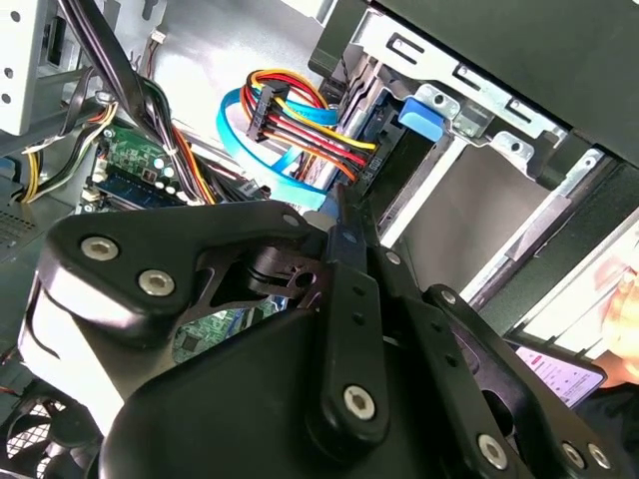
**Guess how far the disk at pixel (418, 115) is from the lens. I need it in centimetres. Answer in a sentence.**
That's 14.2 cm.

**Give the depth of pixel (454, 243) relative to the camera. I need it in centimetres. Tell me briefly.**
Roughly 24.2 cm from the viewpoint.

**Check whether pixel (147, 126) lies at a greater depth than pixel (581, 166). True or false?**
True

